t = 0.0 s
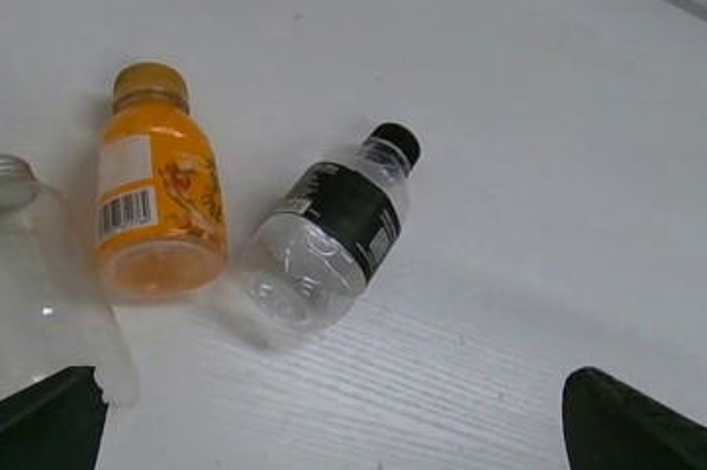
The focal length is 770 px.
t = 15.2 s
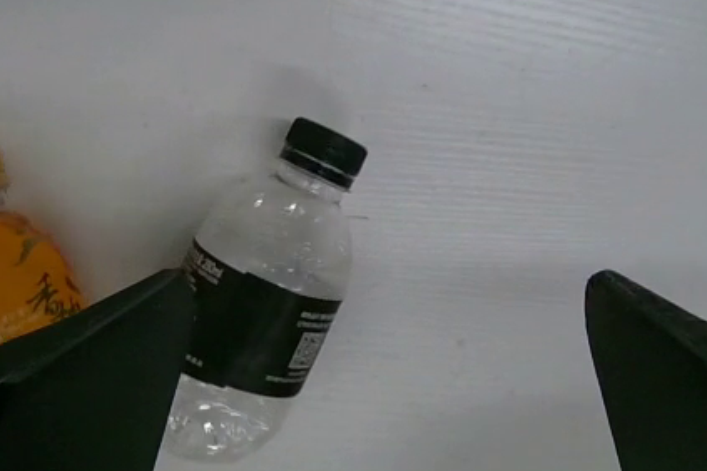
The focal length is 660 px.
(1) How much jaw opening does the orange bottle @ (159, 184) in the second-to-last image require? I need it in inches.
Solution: 2.3
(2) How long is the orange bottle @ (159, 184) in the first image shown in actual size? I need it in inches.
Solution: 5.0
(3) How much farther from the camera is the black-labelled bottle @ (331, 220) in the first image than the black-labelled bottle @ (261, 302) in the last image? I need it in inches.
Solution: 5.9
